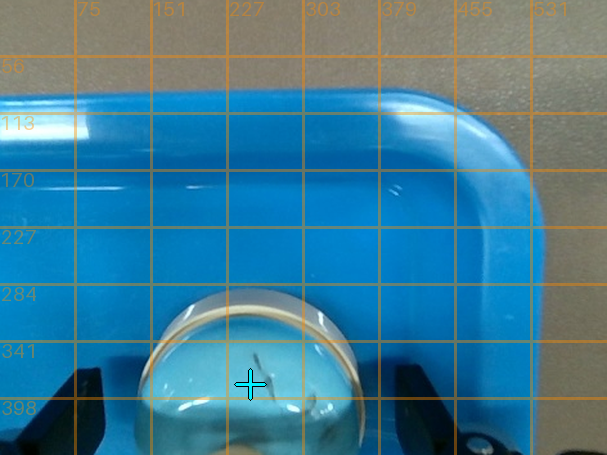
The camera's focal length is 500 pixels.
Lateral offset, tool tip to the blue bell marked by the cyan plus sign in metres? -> right by 0.003
